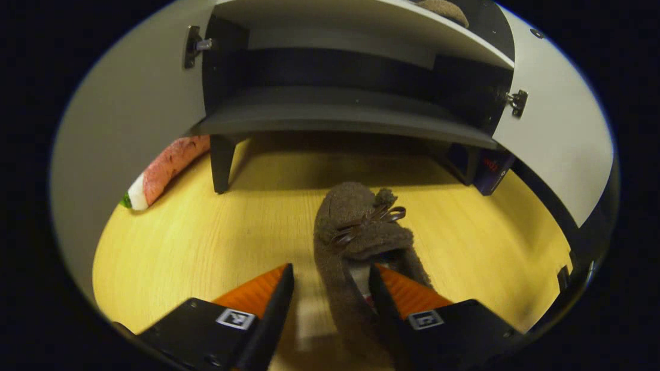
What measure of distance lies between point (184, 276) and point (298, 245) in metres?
0.144

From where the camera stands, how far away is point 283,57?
0.325m

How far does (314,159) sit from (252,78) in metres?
0.269

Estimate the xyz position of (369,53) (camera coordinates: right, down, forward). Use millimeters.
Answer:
(90, -350, 337)

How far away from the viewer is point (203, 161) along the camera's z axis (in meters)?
0.298

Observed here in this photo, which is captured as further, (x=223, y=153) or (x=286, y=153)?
(x=286, y=153)

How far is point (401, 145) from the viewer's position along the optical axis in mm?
414

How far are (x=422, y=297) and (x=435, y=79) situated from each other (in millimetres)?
540

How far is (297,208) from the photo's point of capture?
0.241 metres

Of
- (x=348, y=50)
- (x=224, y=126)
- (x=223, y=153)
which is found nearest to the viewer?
(x=224, y=126)

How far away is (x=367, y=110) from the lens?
226mm

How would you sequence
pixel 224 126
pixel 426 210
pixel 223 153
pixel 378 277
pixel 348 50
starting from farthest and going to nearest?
pixel 348 50
pixel 426 210
pixel 223 153
pixel 224 126
pixel 378 277

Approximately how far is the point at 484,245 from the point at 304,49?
1.802 ft

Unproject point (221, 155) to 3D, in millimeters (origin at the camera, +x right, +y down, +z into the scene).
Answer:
(-138, -44, 215)

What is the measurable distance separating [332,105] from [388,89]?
10.88 inches

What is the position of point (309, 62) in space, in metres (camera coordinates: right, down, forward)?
(-0.047, -0.314, 0.343)

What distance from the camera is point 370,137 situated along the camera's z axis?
0.422m

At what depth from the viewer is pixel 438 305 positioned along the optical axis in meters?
0.073

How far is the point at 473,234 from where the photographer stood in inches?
9.11

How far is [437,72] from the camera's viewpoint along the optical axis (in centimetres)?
35.6

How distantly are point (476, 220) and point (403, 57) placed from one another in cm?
44.1

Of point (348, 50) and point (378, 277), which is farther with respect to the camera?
point (348, 50)

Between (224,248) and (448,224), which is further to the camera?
(448,224)
